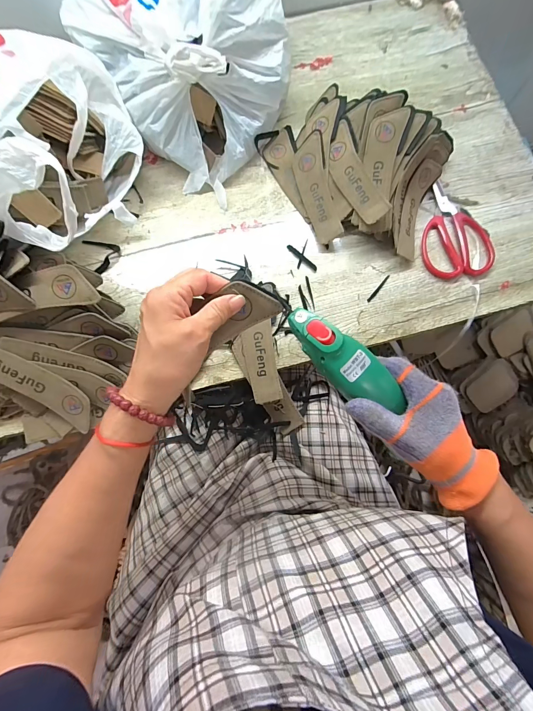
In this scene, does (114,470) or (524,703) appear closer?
(524,703)

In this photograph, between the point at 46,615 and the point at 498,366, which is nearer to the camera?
the point at 46,615

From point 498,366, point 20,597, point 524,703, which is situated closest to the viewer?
point 524,703

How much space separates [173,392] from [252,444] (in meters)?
0.222

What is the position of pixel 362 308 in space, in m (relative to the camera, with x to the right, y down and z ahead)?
(0.134, -0.066, 0.442)

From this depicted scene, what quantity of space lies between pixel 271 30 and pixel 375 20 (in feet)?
1.017

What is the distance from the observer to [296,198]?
1.567 ft

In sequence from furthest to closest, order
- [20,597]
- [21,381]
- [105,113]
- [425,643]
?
[105,113] → [21,381] → [20,597] → [425,643]

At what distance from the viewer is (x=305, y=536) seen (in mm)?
262

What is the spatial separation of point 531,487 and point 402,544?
30.73 inches

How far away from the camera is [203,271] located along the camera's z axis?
0.261 metres

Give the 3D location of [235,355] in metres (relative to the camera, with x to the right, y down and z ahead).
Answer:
(-0.040, 0.000, 0.417)

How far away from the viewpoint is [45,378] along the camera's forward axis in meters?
0.371

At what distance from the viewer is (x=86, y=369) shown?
0.377m

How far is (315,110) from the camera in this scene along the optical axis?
1.560 feet

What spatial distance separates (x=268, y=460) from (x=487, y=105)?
676mm

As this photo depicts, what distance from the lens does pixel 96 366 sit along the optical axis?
374mm

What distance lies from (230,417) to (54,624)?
0.814 feet

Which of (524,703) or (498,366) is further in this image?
(498,366)

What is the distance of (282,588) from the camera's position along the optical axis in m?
0.210

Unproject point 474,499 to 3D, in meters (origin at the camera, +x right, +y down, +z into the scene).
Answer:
(0.170, 0.118, 0.259)

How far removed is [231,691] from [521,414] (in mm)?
904

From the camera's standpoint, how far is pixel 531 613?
0.266m
